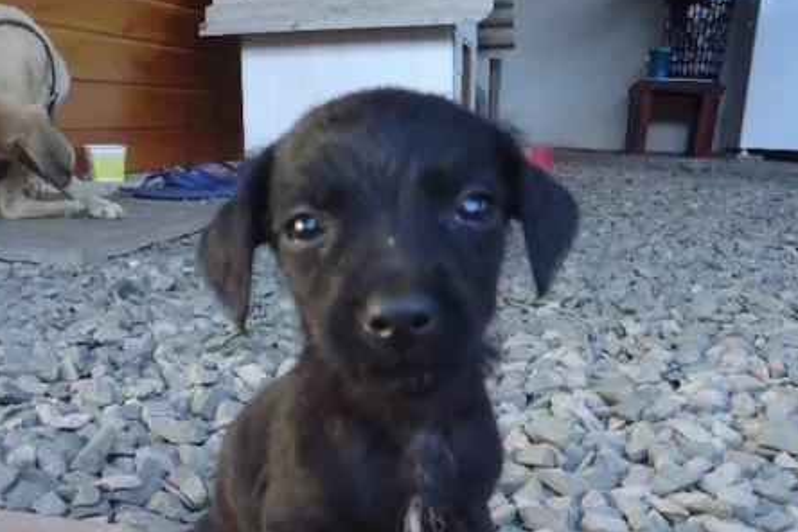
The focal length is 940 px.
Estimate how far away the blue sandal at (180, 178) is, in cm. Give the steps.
Opposite edges: (118, 189), (239, 178)
Physical span ≈ 28.6 cm
Apparent span = √((239 − 118)² + (189 − 178)²) = 121 px
Depth = focal length × physical span / apparent span = 940 × 28.6 / 121 = 222.2 cm
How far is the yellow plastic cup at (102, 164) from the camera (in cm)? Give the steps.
Opposite edges: (83, 148), (127, 148)
Physical span ≈ 10.0 cm
Apparent span = 127 − 83 = 44 px
Depth = focal length × physical span / apparent span = 940 × 10.0 / 44 = 213.6 cm
